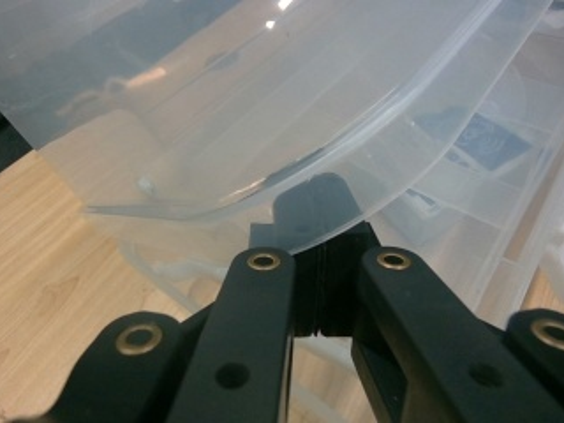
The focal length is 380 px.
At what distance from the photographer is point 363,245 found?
0.300 feet

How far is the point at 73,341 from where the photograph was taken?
0.272m

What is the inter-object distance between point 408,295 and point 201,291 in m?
0.237

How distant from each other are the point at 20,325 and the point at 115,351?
292 mm

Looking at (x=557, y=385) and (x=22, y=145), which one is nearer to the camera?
(x=557, y=385)

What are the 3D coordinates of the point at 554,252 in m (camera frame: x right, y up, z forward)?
(0.131, -0.020, 0.183)

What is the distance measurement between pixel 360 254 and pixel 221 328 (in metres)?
0.043

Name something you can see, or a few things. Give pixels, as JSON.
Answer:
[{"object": "translucent lid", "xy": [214, 97]}]

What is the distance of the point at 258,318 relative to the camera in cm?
6.3

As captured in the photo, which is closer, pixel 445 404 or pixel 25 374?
pixel 445 404

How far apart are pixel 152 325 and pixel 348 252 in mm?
48

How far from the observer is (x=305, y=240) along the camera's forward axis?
0.309 ft

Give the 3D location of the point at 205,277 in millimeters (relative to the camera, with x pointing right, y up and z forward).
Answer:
(-58, -50, 292)

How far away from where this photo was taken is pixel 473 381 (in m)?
0.049

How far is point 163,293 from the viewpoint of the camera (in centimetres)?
28.9

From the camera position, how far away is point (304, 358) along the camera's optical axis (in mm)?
248

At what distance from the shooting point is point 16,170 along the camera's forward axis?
0.397 metres

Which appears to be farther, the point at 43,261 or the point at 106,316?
the point at 43,261
